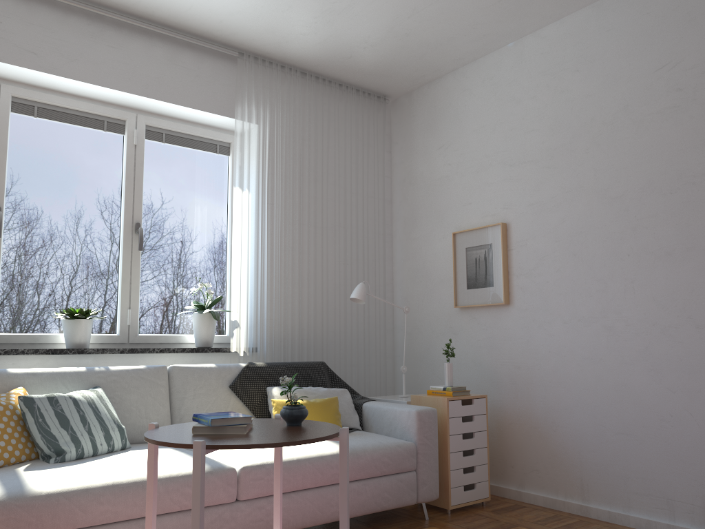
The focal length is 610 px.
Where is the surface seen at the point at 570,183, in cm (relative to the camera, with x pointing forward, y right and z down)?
(359, 128, -54)

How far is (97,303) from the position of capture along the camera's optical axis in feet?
12.0

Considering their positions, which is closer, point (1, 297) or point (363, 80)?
point (1, 297)

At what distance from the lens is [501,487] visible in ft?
12.5

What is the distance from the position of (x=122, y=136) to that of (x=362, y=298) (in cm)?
183

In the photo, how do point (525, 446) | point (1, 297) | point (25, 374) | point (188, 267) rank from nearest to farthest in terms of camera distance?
point (25, 374)
point (1, 297)
point (525, 446)
point (188, 267)

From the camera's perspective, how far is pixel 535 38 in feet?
12.6

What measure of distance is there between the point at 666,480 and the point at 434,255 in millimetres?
2061

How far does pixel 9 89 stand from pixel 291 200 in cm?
177

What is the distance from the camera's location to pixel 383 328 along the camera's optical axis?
4567 millimetres

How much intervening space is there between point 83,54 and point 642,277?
333 centimetres

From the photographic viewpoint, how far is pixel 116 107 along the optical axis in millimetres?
3817

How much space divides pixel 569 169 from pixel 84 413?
2.90 m

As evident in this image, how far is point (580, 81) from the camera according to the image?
11.7ft

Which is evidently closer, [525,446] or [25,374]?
[25,374]

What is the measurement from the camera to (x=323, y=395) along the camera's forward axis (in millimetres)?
3553

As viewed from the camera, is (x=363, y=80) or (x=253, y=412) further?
(x=363, y=80)

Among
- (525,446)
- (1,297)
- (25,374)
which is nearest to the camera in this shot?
(25,374)

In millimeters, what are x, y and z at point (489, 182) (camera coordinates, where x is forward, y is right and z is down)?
(4077, 913, -616)

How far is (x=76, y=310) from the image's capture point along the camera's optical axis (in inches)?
133

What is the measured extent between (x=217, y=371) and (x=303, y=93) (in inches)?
81.9

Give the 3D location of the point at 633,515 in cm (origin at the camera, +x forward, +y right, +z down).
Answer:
(315, 145, 124)

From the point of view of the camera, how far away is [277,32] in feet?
12.6
